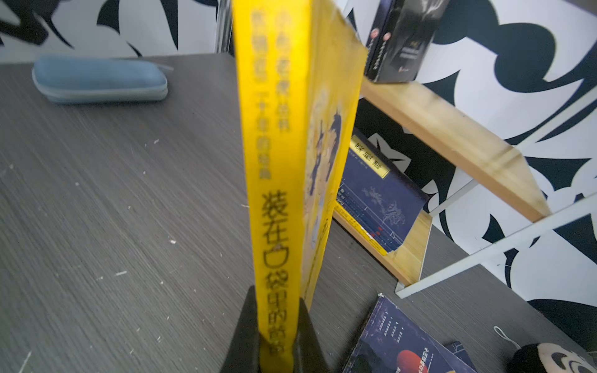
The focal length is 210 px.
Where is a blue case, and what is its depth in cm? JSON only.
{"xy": [73, 80], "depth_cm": 32.0}
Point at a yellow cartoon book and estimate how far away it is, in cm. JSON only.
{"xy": [301, 53], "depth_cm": 4.2}
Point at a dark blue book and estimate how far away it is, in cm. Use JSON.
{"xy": [380, 197], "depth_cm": 34.5}
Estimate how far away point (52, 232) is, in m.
0.229
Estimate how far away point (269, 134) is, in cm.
4.5
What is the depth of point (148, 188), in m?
0.298
